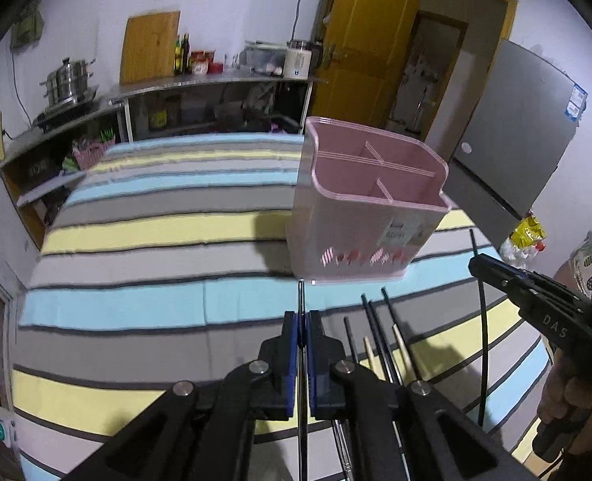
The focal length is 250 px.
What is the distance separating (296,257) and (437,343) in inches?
7.38

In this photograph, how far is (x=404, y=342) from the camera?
22.1cm

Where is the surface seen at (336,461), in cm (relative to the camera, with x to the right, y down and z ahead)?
(3.2, 17.6, 13.5)

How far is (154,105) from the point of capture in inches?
42.18

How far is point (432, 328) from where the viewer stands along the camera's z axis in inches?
9.34

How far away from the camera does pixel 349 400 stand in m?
0.064

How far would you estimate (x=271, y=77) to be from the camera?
43.62 inches

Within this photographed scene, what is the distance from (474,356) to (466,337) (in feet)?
0.089

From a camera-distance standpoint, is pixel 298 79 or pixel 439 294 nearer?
pixel 439 294

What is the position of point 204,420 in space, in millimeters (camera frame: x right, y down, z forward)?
(-30, 56, 58)

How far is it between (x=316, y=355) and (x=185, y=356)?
151 millimetres

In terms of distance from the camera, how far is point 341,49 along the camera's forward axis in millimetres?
1220

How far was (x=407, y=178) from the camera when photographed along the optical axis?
0.232m

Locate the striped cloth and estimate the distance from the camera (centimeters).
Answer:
[143, 228], 26.3 centimeters

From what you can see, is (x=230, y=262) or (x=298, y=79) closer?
(x=230, y=262)

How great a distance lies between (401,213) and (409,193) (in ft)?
0.189

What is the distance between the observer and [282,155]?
0.451 meters

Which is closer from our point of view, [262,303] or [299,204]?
[262,303]
